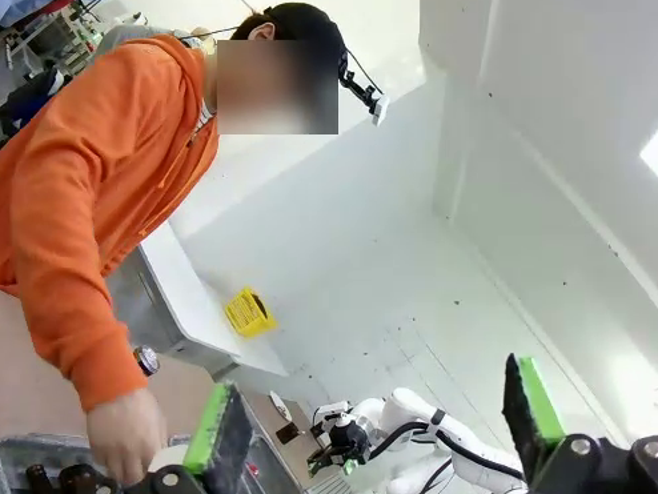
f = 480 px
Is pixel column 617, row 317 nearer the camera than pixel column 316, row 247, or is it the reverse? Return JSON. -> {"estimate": "pixel column 617, row 317"}
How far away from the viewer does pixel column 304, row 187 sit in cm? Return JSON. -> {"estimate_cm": 269}
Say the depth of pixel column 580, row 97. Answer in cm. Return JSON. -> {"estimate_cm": 177}
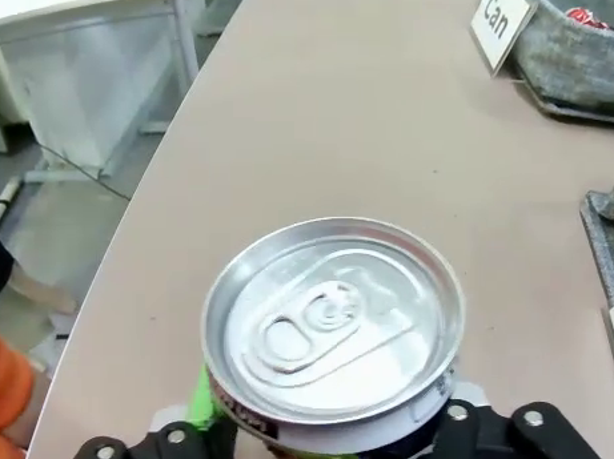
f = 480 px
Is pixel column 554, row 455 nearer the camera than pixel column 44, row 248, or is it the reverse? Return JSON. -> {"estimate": "pixel column 554, row 455"}
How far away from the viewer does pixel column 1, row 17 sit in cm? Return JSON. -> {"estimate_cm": 71}
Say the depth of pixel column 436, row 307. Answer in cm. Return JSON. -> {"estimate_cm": 10}
